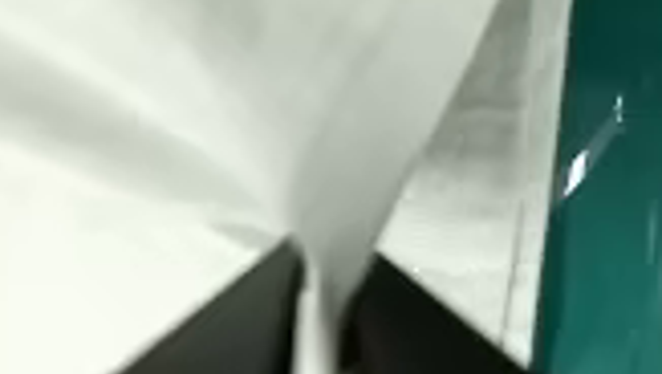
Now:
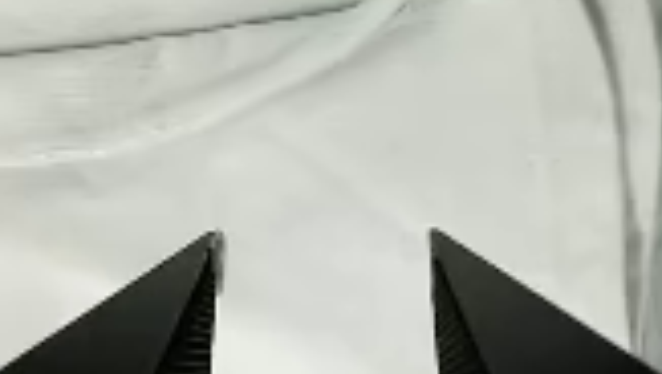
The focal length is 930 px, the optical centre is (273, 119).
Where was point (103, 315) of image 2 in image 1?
on the gripper
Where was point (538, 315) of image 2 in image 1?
on the gripper
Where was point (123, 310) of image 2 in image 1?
on the gripper
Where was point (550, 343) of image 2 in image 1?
on the gripper
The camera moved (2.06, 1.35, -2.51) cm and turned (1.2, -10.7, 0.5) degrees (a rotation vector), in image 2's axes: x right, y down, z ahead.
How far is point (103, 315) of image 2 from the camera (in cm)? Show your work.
In image 1: it moves with the camera, so can't triangulate
Estimated depth ≈ 12.9 cm
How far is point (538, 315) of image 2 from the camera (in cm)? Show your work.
In image 1: it moves with the camera, so can't triangulate
Estimated depth ≈ 13.2 cm
